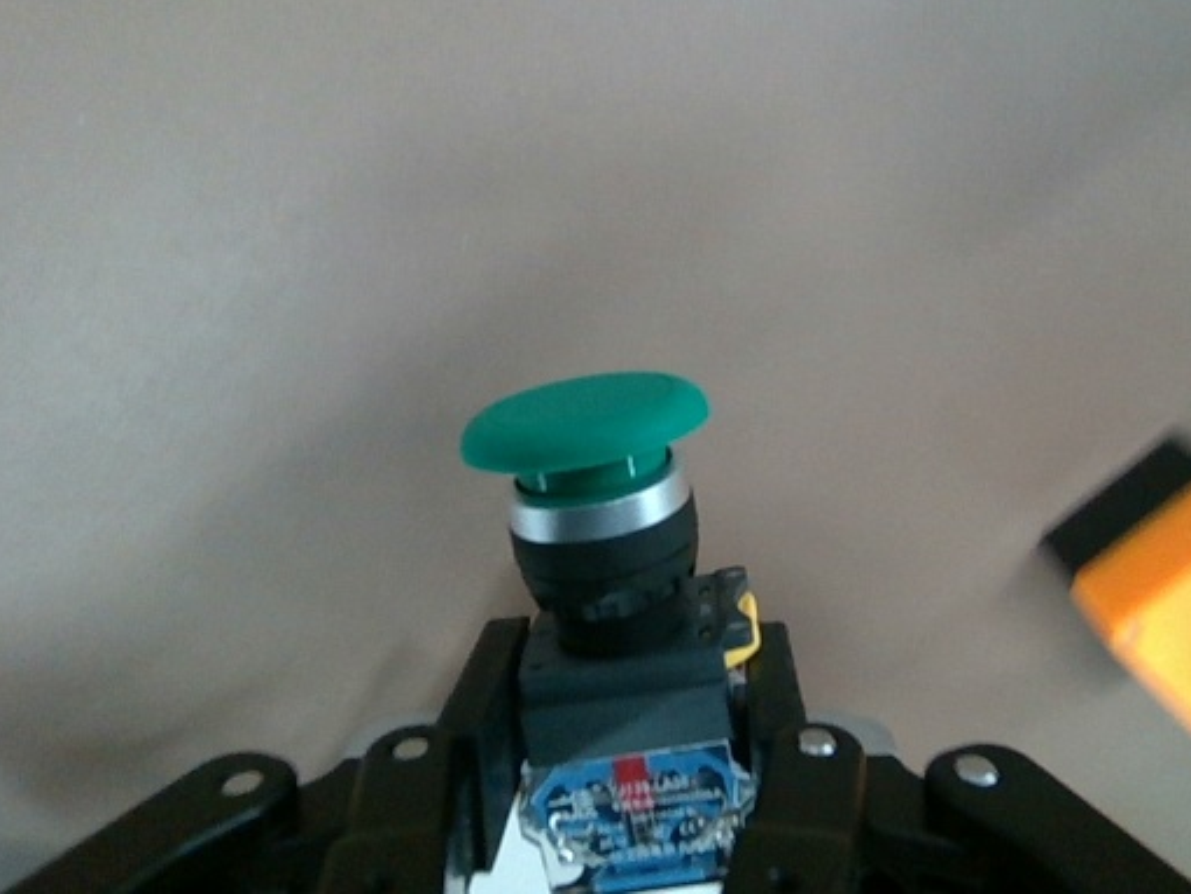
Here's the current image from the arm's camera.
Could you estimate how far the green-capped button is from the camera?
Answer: 13.3 cm or so.
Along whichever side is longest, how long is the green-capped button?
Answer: close to 3.6 cm
